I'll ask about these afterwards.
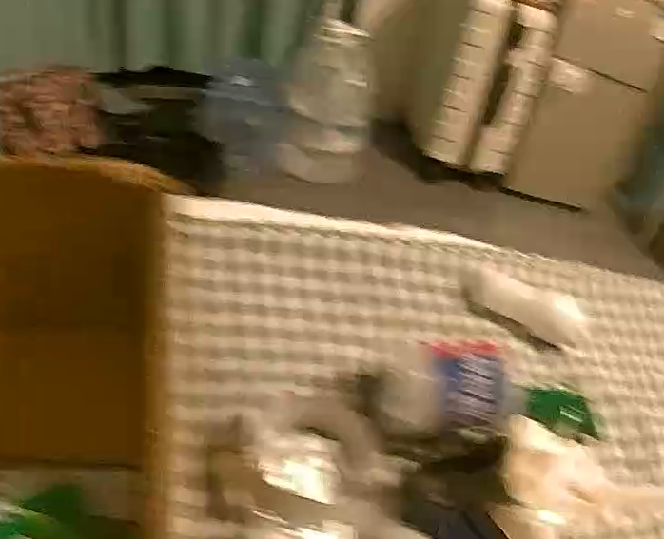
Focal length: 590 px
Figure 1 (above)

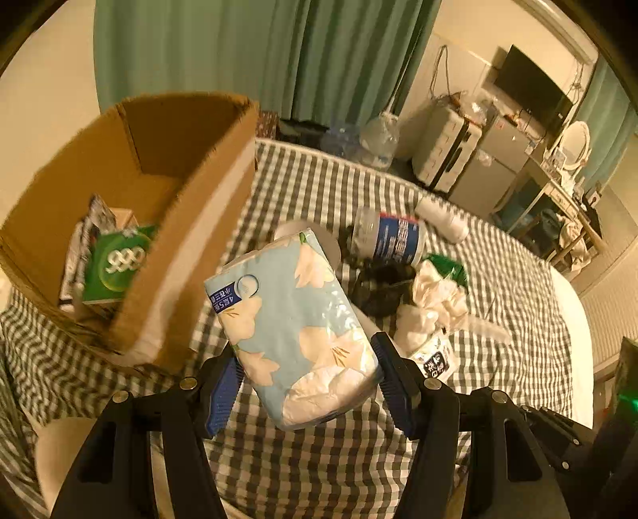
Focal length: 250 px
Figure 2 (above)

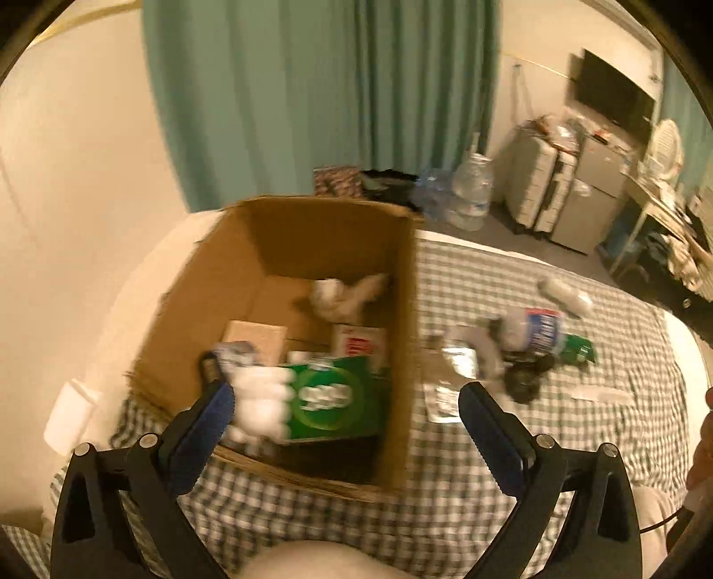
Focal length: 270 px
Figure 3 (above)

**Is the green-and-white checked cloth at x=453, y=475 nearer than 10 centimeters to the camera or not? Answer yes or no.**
no

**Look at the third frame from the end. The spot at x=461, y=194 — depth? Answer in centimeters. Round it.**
181

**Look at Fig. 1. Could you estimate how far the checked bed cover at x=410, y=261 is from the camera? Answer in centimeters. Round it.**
49

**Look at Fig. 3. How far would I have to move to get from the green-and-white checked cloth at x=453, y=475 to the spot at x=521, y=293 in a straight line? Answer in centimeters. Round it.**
30

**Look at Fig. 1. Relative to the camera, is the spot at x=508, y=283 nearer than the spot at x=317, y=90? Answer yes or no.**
yes

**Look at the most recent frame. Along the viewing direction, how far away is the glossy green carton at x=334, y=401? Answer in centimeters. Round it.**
22

